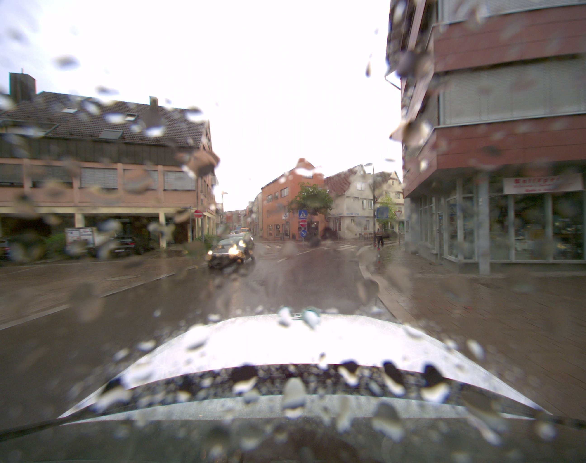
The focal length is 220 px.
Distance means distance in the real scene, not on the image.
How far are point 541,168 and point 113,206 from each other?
23.8 meters

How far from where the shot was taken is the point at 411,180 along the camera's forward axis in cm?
1067

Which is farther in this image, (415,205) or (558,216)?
(415,205)

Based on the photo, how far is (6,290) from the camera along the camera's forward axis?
5.90m

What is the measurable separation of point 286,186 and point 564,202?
30.4 metres

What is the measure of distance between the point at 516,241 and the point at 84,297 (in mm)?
12828

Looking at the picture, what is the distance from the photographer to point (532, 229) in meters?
7.13

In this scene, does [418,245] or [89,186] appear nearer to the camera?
[418,245]

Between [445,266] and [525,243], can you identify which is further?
[445,266]

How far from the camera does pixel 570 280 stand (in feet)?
18.3

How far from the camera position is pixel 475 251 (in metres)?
7.21

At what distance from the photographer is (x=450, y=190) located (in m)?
8.34

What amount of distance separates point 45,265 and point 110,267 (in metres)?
5.45

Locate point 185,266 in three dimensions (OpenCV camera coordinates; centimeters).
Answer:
(-547, 174, 1074)

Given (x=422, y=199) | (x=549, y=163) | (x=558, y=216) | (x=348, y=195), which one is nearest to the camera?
(x=549, y=163)

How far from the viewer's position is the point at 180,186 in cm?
1798

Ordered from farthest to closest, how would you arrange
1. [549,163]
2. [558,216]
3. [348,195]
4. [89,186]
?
1. [348,195]
2. [89,186]
3. [558,216]
4. [549,163]

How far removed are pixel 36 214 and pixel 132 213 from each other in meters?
6.80

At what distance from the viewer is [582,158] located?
5943 mm

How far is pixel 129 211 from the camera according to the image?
55.8 feet

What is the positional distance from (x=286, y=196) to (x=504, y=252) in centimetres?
2973

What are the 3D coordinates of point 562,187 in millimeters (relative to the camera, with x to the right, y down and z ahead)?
(7866, -1243, 6506)

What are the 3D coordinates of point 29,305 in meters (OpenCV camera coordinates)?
(-6.50, 1.80, 5.33)
